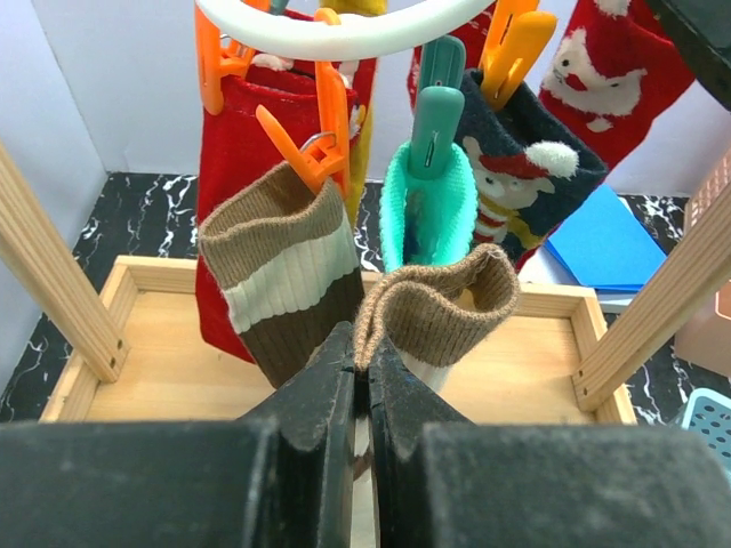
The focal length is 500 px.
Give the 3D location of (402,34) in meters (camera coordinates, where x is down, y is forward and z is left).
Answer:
(-0.070, 0.144, -0.011)

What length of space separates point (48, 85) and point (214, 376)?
426 millimetres

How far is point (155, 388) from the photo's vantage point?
523 millimetres

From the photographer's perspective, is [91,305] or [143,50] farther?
[143,50]

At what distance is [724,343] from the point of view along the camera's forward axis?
55.1 centimetres

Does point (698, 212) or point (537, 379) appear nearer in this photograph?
point (537, 379)

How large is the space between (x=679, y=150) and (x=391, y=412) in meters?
0.829

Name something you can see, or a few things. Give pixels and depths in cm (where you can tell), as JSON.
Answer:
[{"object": "brown striped sock", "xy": [282, 267], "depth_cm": 15.2}, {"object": "teal clip", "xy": [432, 128]}, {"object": "tan sock", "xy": [442, 309], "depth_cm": 12.2}]

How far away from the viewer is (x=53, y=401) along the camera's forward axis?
46.0cm

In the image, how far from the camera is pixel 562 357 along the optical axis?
1.891 ft

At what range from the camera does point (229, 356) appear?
0.553 meters

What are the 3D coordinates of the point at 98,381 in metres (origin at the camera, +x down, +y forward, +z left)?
(0.115, 0.521, 0.283)

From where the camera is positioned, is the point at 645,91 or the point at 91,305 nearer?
the point at 645,91

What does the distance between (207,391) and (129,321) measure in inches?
5.35

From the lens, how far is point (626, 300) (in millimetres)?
624

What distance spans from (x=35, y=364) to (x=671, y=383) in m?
0.723

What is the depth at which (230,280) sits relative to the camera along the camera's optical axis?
0.504 ft

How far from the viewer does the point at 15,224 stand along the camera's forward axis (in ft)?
1.155
